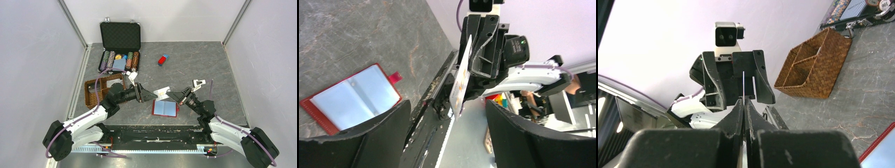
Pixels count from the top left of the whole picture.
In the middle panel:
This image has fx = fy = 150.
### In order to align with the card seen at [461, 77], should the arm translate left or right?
Right.

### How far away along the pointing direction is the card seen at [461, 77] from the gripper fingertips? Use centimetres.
Roughly 3.2 centimetres.

